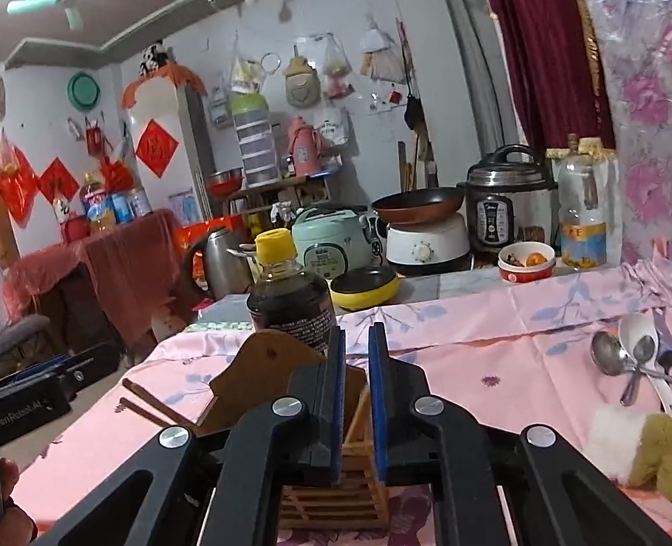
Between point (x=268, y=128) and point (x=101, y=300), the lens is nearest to point (x=101, y=300).
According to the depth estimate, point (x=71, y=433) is 45cm from the camera.
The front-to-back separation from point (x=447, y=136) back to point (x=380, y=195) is 43cm.
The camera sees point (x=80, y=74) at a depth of 217cm.
